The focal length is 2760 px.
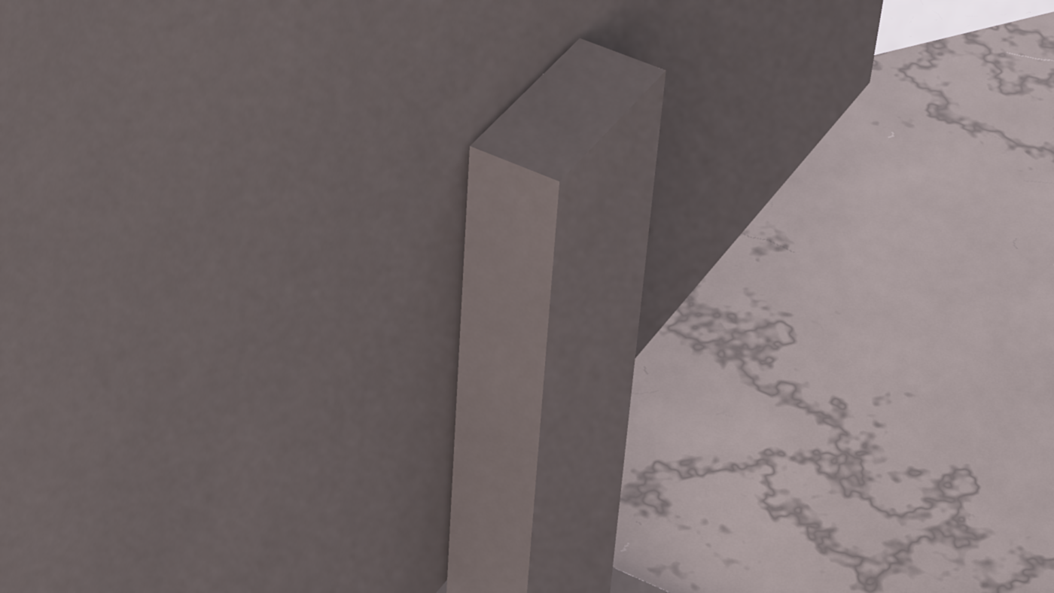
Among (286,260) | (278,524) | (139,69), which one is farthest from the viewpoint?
(278,524)

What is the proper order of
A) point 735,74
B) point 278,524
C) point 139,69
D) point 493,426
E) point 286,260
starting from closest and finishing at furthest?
point 139,69 < point 286,260 < point 278,524 < point 493,426 < point 735,74

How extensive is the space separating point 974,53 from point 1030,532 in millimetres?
295

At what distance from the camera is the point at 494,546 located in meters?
0.75

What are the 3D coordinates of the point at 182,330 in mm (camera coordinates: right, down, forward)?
(-72, 7, 575)

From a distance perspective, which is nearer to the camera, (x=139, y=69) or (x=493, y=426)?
(x=139, y=69)

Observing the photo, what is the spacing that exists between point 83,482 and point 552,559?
0.23 metres

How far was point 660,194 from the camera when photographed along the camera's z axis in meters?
0.81

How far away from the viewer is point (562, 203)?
66.8 centimetres

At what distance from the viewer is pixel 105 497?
572 mm

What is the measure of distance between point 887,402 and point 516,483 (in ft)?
1.07

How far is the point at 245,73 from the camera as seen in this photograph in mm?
558

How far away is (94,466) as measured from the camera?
56.3 centimetres

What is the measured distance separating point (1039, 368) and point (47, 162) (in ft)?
2.01

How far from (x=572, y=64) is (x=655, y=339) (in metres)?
0.36

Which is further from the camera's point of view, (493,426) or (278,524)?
(493,426)

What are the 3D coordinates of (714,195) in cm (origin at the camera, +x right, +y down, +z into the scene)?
(5.8, -3.1, 85.7)

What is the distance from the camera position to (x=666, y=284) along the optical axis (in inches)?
33.37

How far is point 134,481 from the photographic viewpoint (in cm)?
58.1

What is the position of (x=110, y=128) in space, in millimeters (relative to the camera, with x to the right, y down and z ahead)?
(-78, -32, 519)

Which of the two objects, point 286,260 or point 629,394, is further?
point 629,394

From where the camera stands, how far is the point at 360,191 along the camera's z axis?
62.8cm

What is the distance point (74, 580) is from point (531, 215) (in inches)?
6.22
